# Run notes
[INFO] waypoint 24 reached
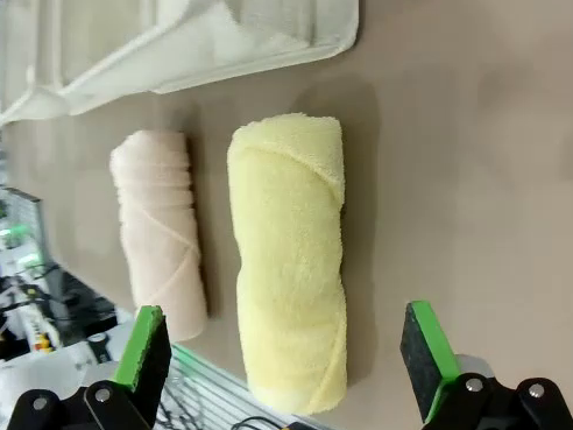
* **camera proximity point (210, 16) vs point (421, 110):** point (210, 16)
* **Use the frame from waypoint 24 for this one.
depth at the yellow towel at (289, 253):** 266 mm
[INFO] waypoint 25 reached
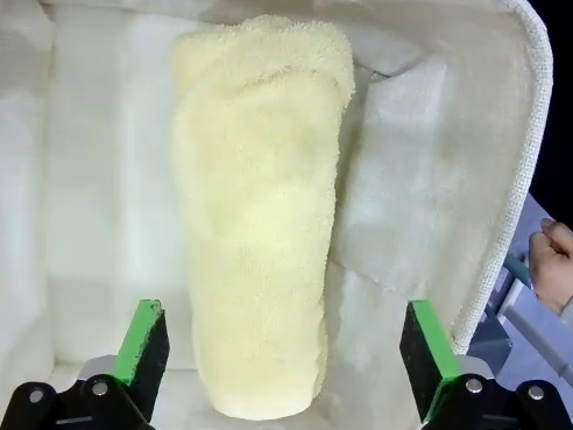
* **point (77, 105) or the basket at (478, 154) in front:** the basket at (478, 154)
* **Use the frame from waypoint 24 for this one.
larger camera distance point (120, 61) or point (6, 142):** point (6, 142)
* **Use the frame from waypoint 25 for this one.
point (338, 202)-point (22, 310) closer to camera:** point (22, 310)
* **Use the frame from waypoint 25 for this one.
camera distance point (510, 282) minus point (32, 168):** 1363 mm
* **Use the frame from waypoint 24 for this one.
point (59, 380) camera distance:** 726 mm
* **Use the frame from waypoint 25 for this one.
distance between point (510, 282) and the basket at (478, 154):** 1649 mm
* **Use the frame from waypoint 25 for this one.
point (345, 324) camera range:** 261 mm
